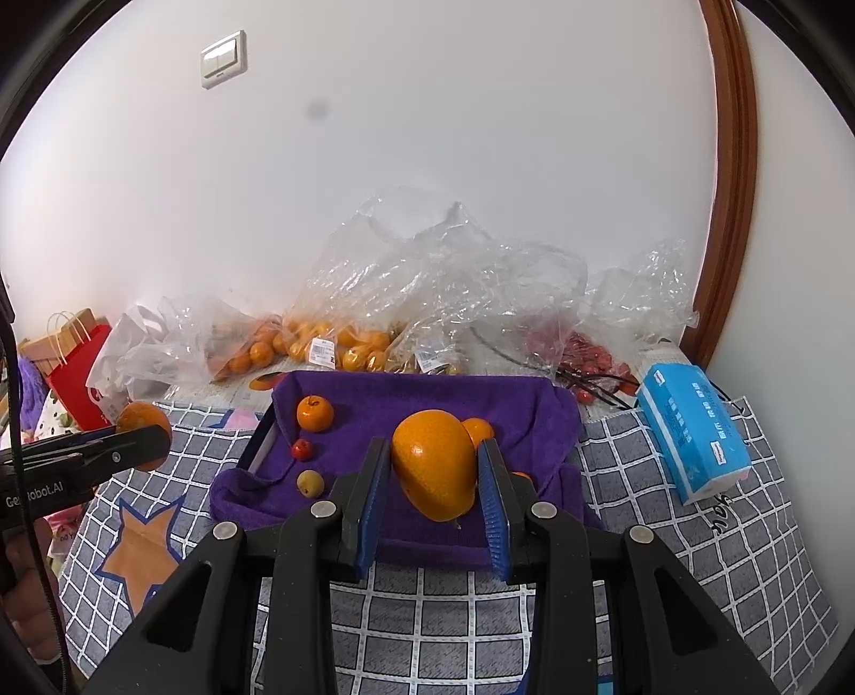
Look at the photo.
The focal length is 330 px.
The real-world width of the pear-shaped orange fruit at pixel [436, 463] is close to 2.8 centimeters.
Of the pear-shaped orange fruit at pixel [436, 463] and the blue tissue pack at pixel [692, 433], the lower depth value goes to the pear-shaped orange fruit.
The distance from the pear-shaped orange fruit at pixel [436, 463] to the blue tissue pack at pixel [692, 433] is 28.9 centimeters.
